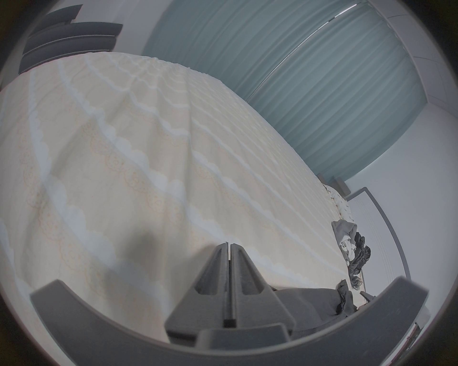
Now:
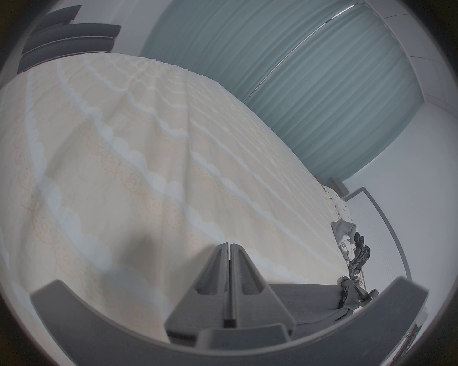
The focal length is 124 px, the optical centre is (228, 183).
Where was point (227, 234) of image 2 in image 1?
[226, 232]
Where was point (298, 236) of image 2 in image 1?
[298, 235]
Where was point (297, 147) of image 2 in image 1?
[299, 146]
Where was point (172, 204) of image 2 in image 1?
[174, 202]
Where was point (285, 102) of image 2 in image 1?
[287, 101]
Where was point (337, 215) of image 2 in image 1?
[338, 214]
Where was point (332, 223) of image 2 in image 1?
[333, 222]
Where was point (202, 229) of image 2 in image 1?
[202, 226]
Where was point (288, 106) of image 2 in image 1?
[291, 105]
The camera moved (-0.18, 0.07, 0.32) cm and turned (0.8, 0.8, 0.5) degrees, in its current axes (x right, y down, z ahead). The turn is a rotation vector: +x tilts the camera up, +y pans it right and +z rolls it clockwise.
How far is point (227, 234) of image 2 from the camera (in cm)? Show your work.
Match in image 1: (226, 232)
Lens distortion: small
With the camera's turn undone = (226, 232) rotated by (-0.8, -0.8, -0.5) degrees = (225, 234)
Disparity in x = 225 - 227 = -2 px, too small to triangulate
Estimated depth: about 12.6 cm
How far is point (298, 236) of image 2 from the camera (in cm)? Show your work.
Match in image 1: (298, 235)
Lens distortion: too large to triangulate
Estimated depth: about 22.3 cm
